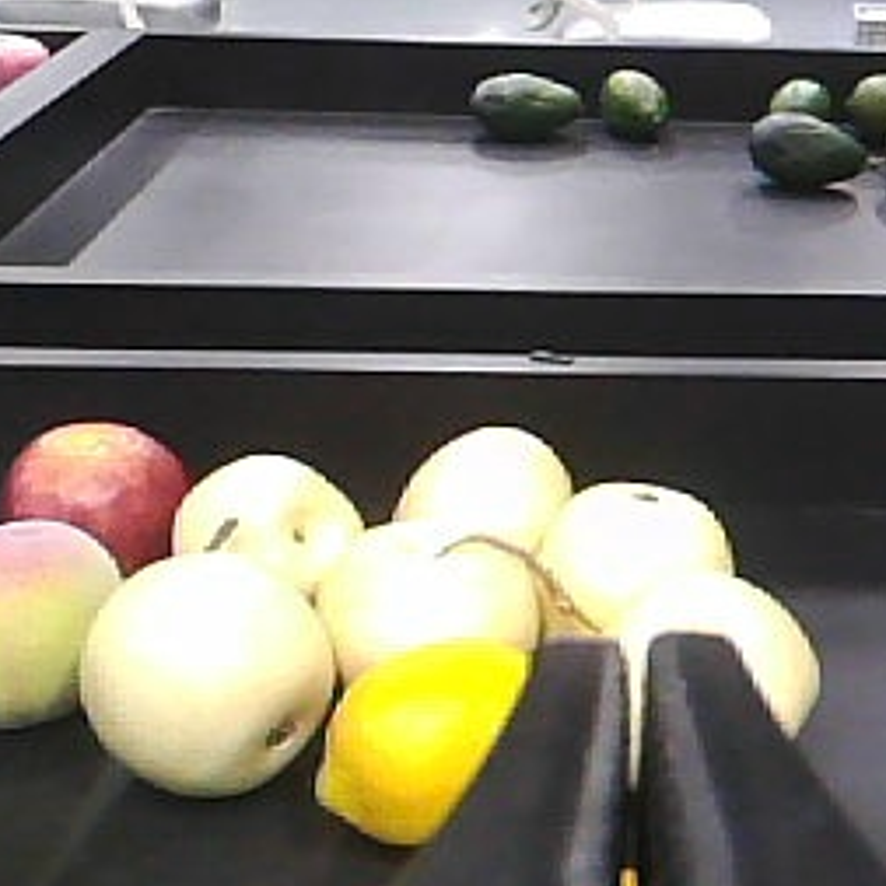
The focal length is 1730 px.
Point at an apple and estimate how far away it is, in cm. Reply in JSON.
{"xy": [204, 681], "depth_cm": 58.2}
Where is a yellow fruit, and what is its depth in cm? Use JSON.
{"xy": [414, 726], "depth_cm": 56.2}
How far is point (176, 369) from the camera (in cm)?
81.4
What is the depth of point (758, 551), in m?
0.802
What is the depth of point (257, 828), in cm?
59.8
